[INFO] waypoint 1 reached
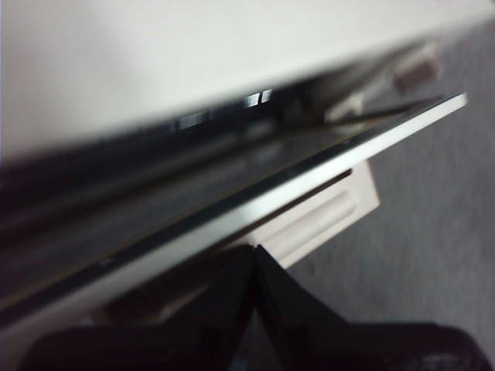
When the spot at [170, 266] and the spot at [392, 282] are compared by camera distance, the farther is the spot at [392, 282].
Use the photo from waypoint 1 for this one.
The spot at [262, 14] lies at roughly 135 mm from the camera.
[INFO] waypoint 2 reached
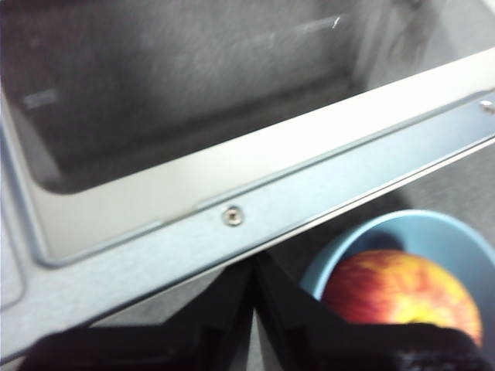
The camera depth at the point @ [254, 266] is 111 mm.
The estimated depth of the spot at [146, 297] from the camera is 101 mm.
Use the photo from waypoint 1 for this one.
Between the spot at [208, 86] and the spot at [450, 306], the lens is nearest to the spot at [208, 86].
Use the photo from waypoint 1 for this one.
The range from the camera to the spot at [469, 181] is 461 mm.
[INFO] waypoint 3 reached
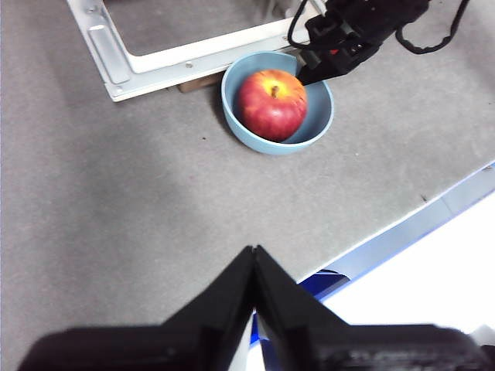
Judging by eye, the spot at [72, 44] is 388 mm from the camera.
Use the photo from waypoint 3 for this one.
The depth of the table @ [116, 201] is 344 mm.
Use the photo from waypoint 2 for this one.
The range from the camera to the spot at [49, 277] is 98 mm.
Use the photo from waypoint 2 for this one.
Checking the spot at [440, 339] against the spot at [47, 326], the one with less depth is the spot at [440, 339].
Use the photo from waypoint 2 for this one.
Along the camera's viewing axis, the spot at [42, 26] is 188 mm out.
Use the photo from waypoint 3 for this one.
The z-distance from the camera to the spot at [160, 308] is 321 mm.
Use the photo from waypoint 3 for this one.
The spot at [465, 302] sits 399 mm from the camera.
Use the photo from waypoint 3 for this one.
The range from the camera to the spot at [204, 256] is 345 mm.
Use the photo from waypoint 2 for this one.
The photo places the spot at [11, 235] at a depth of 100 mm.
